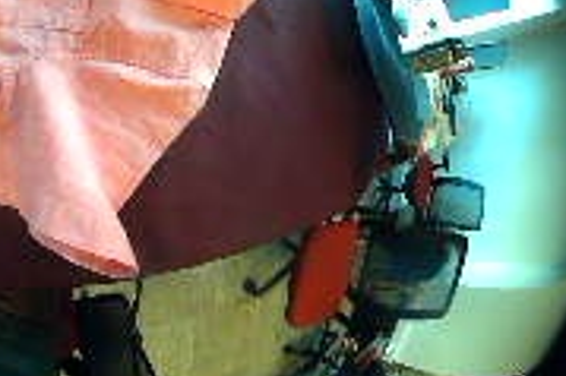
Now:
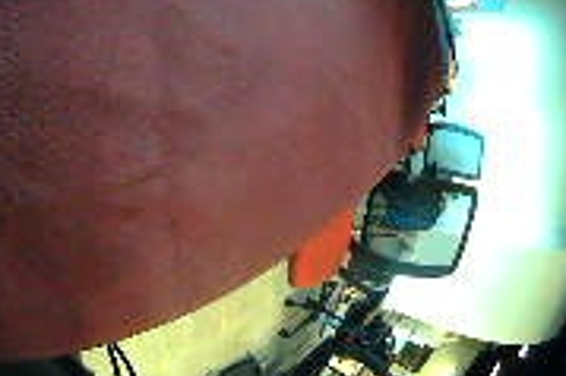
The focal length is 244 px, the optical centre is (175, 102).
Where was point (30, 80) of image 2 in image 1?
[200, 155]
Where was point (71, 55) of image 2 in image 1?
[211, 148]
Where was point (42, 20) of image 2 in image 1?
[204, 137]
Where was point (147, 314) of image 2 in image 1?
[219, 248]
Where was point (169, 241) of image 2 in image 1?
[232, 214]
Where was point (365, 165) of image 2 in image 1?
[326, 201]
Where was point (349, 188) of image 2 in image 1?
[314, 212]
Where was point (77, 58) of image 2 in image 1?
[213, 149]
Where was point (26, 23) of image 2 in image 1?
[200, 138]
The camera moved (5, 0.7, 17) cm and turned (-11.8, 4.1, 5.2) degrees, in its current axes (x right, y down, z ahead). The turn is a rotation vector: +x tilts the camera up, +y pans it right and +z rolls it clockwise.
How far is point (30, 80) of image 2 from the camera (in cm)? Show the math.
In image 1: (200, 155)
Lens distortion: too large to triangulate
Estimated depth ≈ 6.2 cm
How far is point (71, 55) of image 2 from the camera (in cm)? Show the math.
In image 1: (211, 148)
Lens distortion: too large to triangulate
Estimated depth ≈ 6.7 cm
